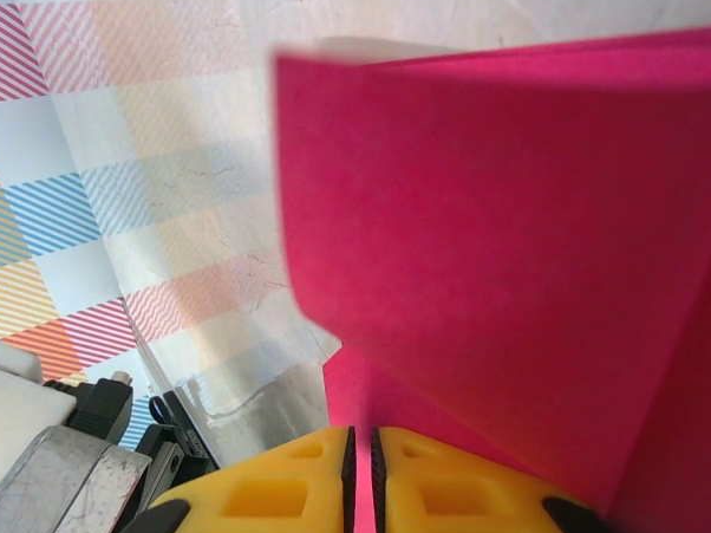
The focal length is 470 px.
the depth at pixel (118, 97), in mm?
213 mm
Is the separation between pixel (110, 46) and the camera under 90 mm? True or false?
false
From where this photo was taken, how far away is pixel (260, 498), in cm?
7.0 cm
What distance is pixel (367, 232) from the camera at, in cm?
7.9 cm
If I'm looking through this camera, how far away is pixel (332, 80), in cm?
7.5 cm
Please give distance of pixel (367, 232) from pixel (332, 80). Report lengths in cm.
2.5 cm
